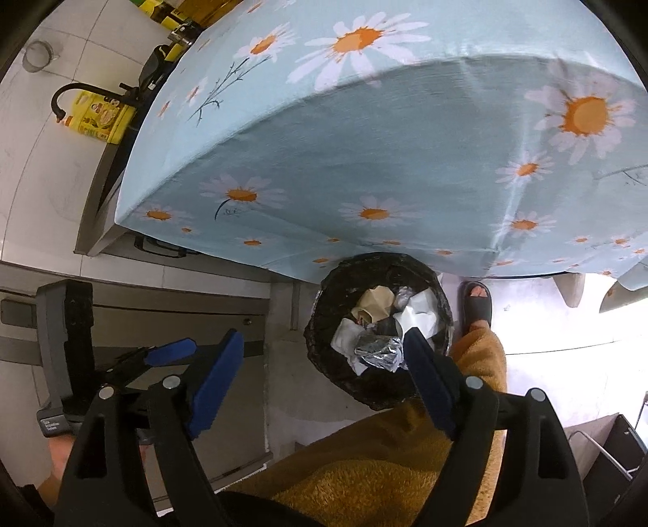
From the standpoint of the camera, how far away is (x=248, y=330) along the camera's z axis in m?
1.071

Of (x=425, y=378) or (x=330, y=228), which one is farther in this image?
(x=330, y=228)

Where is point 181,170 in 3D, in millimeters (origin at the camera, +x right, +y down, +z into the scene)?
(-82, -58, 121)

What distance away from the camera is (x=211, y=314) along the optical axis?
90.0cm

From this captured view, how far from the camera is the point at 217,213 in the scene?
0.658ft

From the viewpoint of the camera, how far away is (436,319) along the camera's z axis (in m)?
0.366

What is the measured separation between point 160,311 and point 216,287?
0.259 metres

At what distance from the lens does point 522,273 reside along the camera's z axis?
13.54 inches

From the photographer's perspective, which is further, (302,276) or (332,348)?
(302,276)

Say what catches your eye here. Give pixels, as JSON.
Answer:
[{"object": "bin", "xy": [378, 331]}, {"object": "yellow package", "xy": [101, 117]}]

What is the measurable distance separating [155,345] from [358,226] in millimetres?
815

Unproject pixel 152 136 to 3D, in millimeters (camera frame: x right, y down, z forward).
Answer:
(-172, -135, 182)

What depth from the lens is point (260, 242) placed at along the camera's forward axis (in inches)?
12.16

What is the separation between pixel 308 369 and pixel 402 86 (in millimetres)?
1107

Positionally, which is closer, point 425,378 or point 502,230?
point 425,378

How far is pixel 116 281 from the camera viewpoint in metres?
0.565

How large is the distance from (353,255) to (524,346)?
748 millimetres

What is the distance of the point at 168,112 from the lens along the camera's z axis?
0.171m
